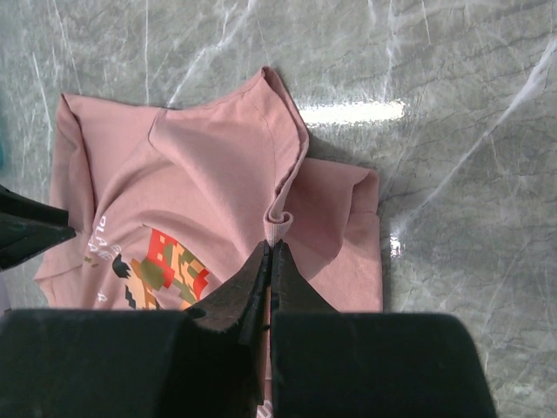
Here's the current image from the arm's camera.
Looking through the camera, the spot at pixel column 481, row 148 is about 16cm away.
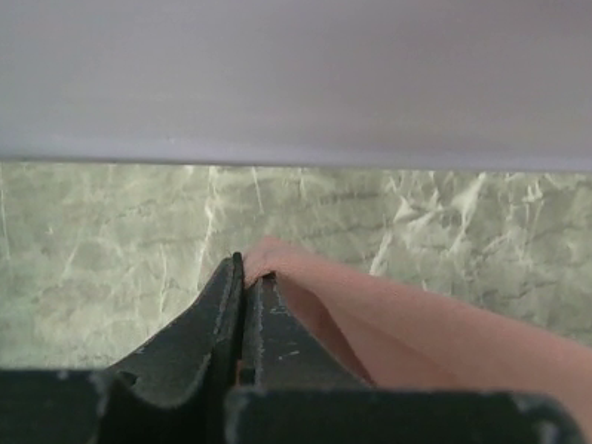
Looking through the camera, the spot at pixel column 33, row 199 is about 22cm away.
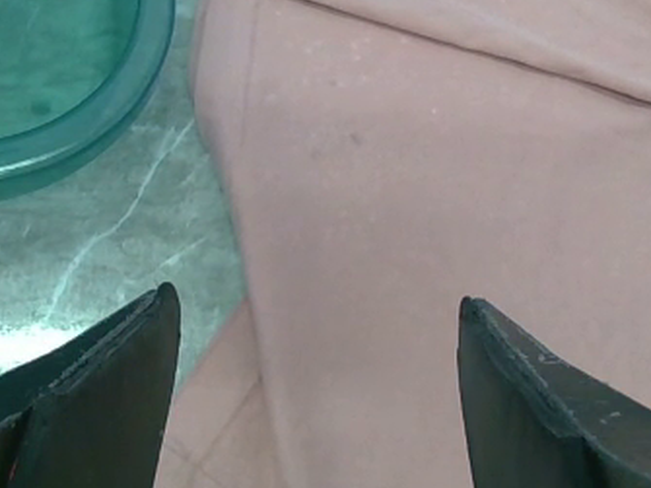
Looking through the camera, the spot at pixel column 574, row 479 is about 7cm away.
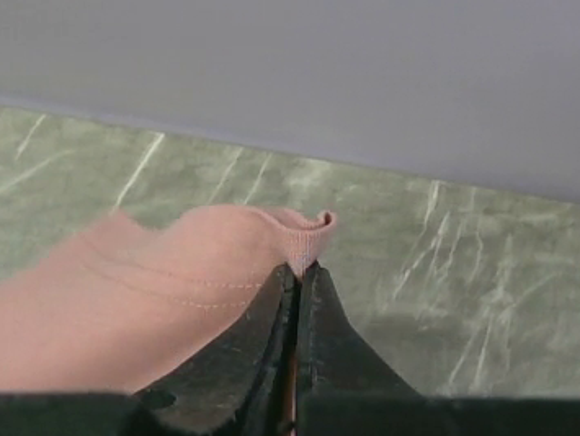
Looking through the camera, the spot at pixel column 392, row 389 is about 8cm away.
